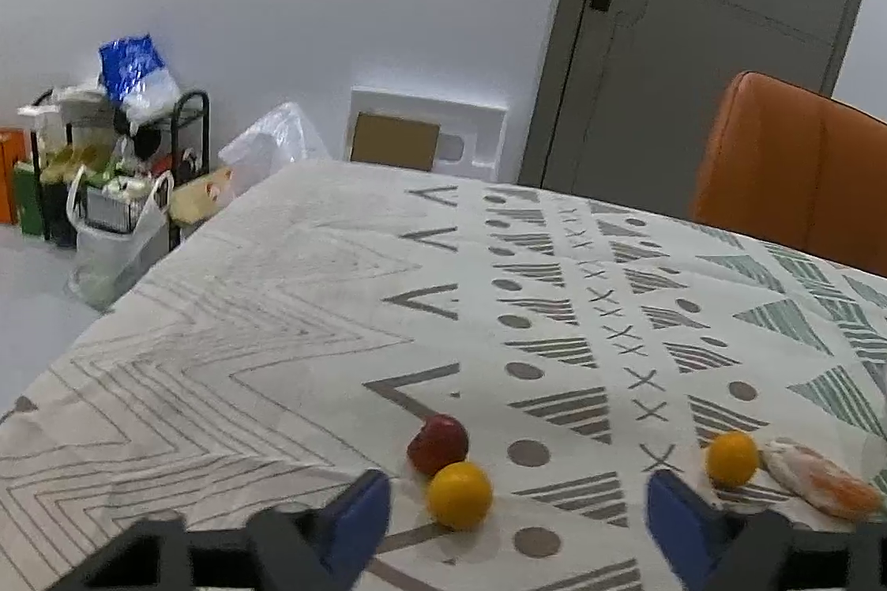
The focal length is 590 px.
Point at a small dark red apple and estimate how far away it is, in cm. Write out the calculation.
Location: (441, 442)
Edges: (408, 458), (464, 429)
Apparent size = sqrt((464 - 408)^2 + (458 - 429)^2) = 63 px
Physical size: about 2.5 cm
Distance from the camera = focal length * physical size / apparent size = 590 * 2.5 / 63 = 23.4 cm
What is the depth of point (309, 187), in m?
0.434
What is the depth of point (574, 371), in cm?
29.1
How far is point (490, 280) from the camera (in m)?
0.363
